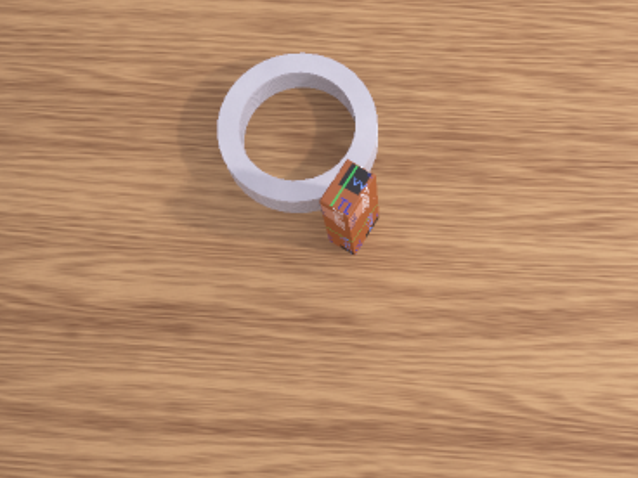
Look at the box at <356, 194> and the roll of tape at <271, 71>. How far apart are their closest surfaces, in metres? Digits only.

0.006

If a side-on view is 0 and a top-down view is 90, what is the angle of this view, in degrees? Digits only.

73

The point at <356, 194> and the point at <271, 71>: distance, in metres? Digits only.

0.136

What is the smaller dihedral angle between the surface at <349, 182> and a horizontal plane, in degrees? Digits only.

0

